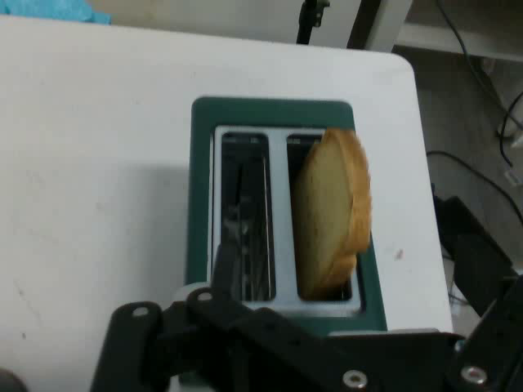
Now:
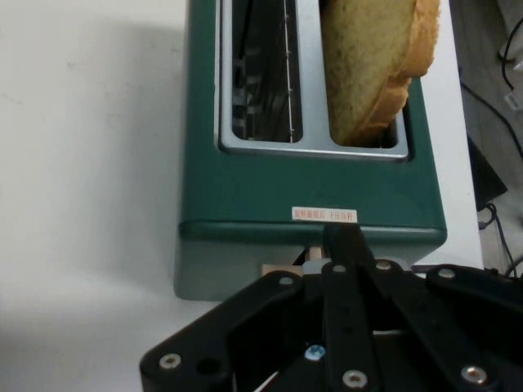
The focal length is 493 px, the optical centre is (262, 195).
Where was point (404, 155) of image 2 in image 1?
[357, 308]
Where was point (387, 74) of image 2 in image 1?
[338, 249]
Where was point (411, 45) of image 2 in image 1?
[350, 234]
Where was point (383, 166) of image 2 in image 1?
[339, 319]
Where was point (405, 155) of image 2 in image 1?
[358, 308]
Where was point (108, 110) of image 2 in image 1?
[129, 242]
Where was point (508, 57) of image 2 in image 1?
[506, 134]
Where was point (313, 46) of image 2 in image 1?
[285, 219]
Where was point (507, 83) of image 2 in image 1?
[505, 160]
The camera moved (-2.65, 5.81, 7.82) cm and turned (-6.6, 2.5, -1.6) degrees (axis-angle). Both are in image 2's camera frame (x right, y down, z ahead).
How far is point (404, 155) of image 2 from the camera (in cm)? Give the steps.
Same point in image 1: (357, 308)
Lens distortion: small
With the camera's turn undone = (357, 308) rotated by (6.6, -2.5, 1.6) degrees = (331, 251)
Disparity in y = 251 - 155 = 96 px
Pixels from centre = 251 - 195 = 56 px
Depth = (focal length * move down - pixels from centre * move ahead) / disparity = (493 * 5.81 - 56 * 7.82) / 96 = (2864.33 - 437.92) / 96 = 2426.41 / 96 = 25.3 cm
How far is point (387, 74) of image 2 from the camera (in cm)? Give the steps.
Same point in image 1: (338, 249)
Lens distortion: small
With the camera's turn undone = (338, 249) rotated by (6.6, -2.5, 1.6) degrees = (315, 194)
Disparity in y = 194 - 74 = 120 px
Pixels from centre = 194 - 195 = -1 px
Depth = (focal length * move down - pixels from centre * move ahead) / disparity = (493 * 5.81 - (-1) * 7.82) / 120 = (2864.33 - (-7.82)) / 120 = 2872.15 / 120 = 23.9 cm
